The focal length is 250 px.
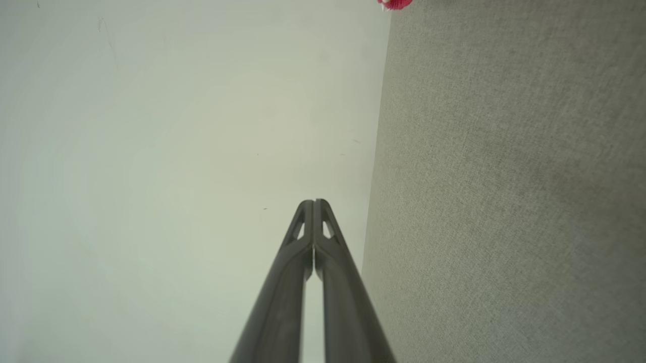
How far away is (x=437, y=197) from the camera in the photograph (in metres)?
0.236

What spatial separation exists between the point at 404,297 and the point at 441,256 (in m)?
0.119

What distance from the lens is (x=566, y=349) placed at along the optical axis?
0.411 feet

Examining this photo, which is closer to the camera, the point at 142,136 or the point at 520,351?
the point at 520,351

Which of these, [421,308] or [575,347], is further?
[421,308]

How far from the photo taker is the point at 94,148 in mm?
454

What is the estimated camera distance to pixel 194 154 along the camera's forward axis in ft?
1.567

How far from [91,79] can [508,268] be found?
0.634 meters

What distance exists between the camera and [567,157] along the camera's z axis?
12.0 cm

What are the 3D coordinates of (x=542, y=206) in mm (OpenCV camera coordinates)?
(125, 3, 135)

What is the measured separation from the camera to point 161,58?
16.27 inches

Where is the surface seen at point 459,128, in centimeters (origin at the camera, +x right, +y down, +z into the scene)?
(11.3, -6.0, 20.0)

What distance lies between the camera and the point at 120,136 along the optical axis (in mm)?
451

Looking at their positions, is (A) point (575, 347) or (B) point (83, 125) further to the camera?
(B) point (83, 125)

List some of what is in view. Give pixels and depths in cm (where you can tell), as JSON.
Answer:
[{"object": "garment", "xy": [396, 3]}, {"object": "desk", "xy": [504, 201], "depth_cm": 16.0}]

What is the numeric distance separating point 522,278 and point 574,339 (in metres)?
0.039

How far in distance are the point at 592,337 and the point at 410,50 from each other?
0.308 metres

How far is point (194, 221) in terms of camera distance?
53.1 cm
